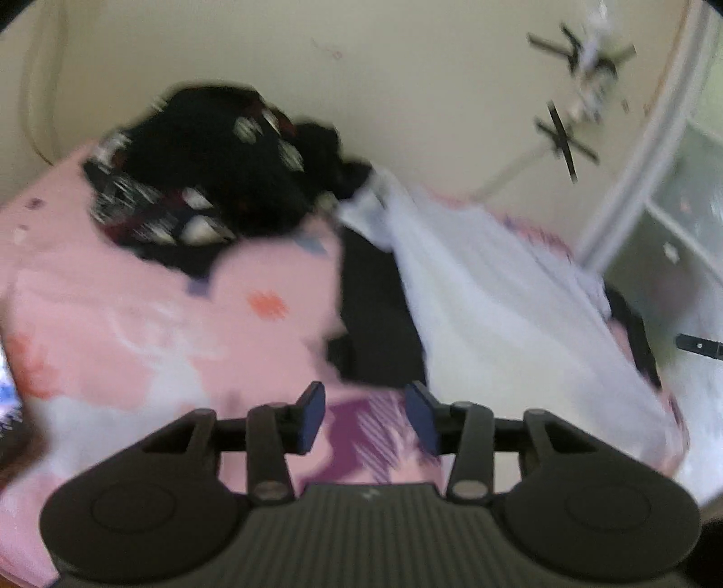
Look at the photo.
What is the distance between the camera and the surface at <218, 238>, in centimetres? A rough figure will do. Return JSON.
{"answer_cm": 30}
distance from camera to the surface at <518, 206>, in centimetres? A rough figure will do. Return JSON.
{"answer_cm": 71}
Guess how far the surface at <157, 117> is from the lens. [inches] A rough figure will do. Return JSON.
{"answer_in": 12}
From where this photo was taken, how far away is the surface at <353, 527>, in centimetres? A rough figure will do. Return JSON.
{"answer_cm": 5}
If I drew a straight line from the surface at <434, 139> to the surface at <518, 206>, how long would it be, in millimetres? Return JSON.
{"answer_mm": 270}
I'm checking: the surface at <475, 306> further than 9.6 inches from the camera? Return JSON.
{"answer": true}
